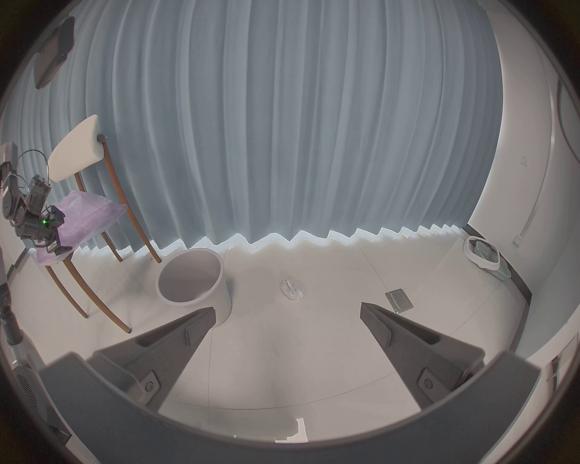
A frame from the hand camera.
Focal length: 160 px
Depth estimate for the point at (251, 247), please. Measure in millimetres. The depth is 850 mm.
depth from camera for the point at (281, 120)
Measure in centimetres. The depth is 55.6 cm.
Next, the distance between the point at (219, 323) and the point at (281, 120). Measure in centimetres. Close to 82.0 cm.
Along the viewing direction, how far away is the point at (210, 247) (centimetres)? Around 82.7 cm.
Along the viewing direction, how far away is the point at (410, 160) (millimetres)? 656 mm.
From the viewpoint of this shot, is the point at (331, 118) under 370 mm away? No
